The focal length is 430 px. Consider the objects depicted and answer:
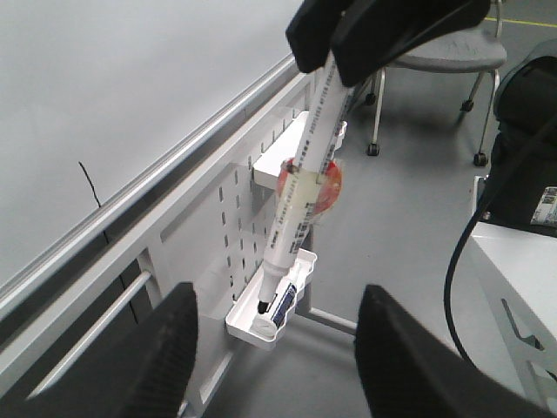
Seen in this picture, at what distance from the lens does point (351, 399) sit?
1.063 m

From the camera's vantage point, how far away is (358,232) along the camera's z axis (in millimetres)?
1536

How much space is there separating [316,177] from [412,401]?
0.352 feet

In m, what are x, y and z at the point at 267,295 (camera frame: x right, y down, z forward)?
(-0.005, 0.046, 0.190)

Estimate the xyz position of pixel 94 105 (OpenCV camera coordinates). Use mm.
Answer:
(-136, -63, 319)

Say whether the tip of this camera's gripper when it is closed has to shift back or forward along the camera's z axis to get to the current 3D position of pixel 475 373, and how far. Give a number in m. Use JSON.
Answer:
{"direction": "back", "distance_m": 0.041}

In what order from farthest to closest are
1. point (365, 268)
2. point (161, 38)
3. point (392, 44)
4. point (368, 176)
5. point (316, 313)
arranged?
point (368, 176)
point (365, 268)
point (316, 313)
point (161, 38)
point (392, 44)

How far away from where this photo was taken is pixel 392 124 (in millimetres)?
2153

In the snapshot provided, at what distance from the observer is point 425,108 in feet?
7.481

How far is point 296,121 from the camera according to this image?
0.730 m

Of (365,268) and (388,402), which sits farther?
(365,268)

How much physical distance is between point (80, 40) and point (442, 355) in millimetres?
302

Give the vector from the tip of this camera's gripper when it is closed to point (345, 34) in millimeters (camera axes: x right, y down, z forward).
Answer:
(23, -87, 32)

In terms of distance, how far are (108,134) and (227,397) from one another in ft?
2.979

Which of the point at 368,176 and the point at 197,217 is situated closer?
the point at 197,217

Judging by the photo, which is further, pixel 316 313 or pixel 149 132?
pixel 316 313

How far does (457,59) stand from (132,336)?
1.797m

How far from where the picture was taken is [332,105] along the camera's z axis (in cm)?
16.8

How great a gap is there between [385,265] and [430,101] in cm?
127.1

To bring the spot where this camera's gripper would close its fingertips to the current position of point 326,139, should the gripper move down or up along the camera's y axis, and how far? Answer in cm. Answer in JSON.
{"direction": "up", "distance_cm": 5.4}

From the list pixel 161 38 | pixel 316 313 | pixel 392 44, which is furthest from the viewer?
pixel 316 313

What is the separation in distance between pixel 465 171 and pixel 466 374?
75.90 inches

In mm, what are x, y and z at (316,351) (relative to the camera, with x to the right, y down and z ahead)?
(100, 430, 1162)

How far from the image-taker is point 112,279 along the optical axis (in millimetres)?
382

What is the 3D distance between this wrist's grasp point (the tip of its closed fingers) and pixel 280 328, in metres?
0.570

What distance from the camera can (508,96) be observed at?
0.407 metres

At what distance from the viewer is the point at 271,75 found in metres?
0.582
